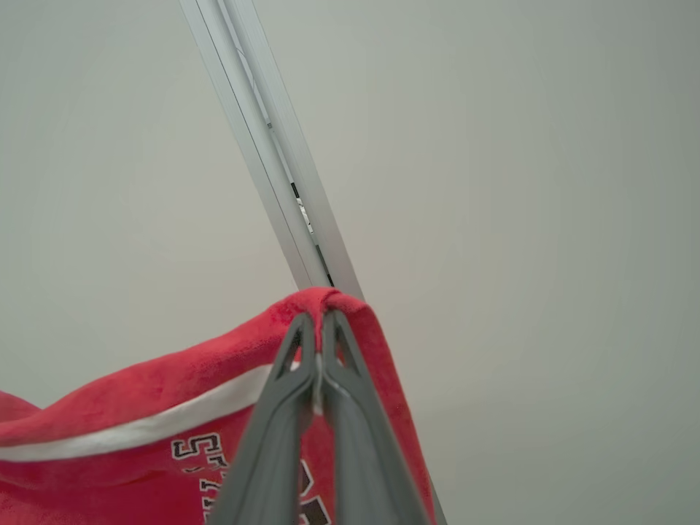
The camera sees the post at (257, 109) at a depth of 0.40 metres.
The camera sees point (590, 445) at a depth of 0.40 metres.
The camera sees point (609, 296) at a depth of 0.37 metres.
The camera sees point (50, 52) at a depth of 0.41 metres.
